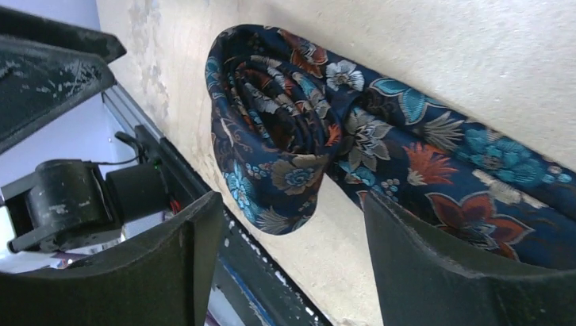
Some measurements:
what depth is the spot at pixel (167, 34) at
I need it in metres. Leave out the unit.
0.33
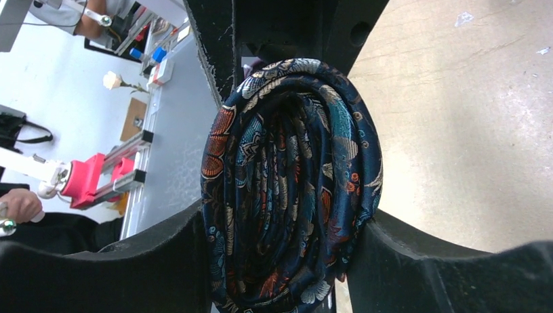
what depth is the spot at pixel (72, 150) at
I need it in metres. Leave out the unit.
2.18
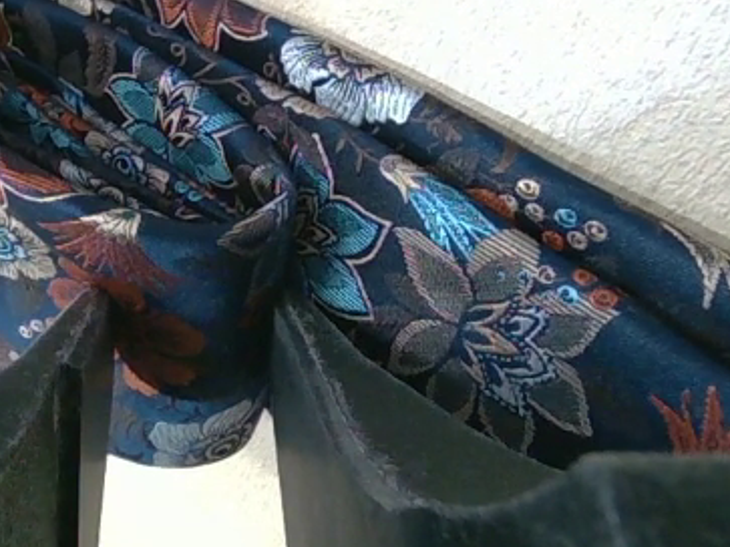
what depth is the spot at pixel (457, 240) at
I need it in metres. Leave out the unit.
0.12
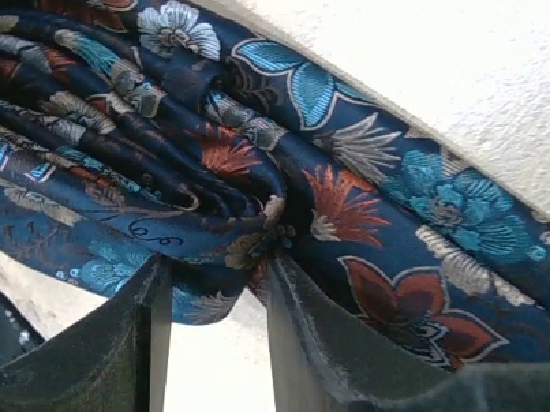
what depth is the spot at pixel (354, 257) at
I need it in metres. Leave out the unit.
0.13
